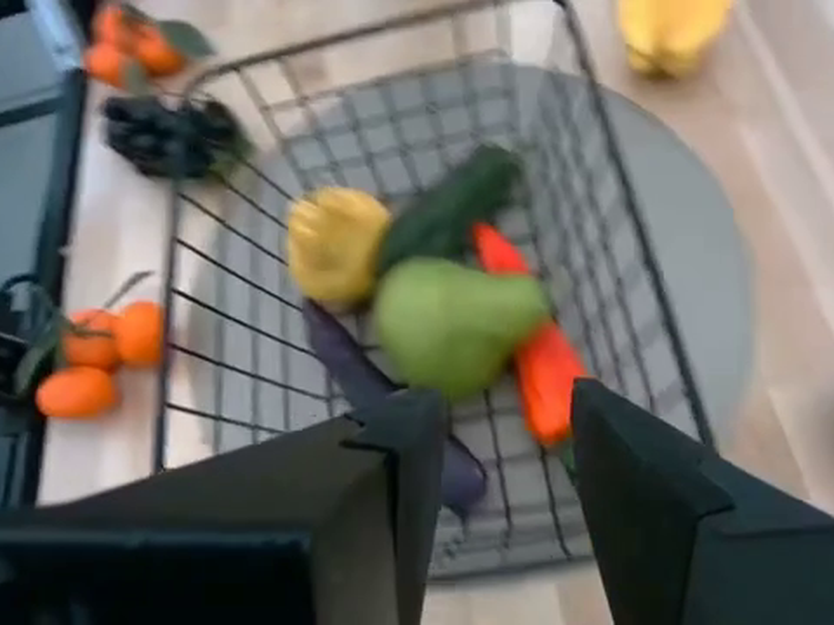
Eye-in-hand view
Operator: If someone wants to set a spoon beside the purple eggplant @ (365, 384) on the side opposite the gripper, which side, left or right, in the camera's view should they use?
Robot: Left
Operator: Viewing this image upside down (turned, not mirrored), which side of the orange carrot @ (548, 361) is the purple eggplant @ (365, 384) on, right or left?
Robot: Right
